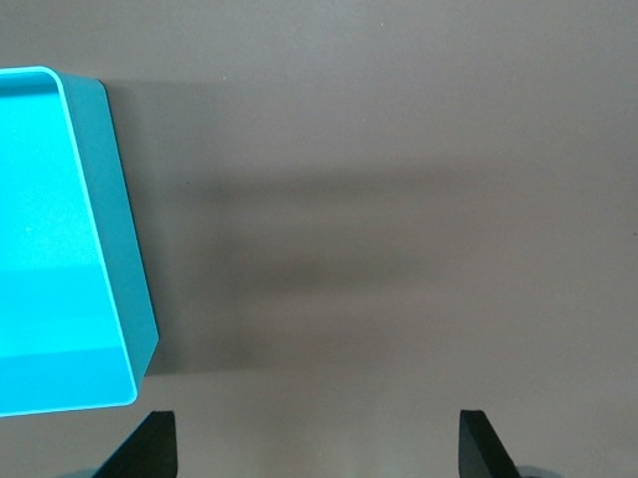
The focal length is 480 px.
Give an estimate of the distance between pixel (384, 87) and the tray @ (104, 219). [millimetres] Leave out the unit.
300

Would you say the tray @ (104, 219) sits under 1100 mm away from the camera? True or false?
true

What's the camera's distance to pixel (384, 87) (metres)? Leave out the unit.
0.488

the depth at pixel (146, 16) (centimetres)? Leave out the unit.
46.9

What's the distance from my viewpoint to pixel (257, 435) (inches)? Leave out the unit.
25.0

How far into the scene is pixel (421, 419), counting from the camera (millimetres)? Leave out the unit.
627

